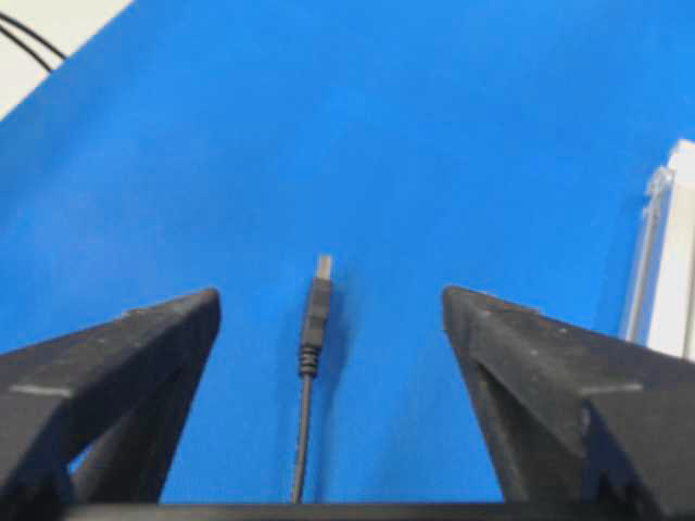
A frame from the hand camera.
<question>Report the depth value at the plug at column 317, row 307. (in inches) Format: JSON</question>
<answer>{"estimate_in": 9.6}</answer>
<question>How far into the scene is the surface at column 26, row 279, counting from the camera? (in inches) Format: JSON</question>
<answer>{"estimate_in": 10.0}</answer>
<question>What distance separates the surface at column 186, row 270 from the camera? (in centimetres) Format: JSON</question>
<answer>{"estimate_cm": 26.3}</answer>
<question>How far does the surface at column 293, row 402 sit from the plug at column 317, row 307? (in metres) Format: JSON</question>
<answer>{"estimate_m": 0.033}</answer>
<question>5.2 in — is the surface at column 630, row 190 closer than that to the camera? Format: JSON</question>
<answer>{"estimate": false}</answer>
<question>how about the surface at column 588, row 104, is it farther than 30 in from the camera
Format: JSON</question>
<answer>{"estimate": false}</answer>
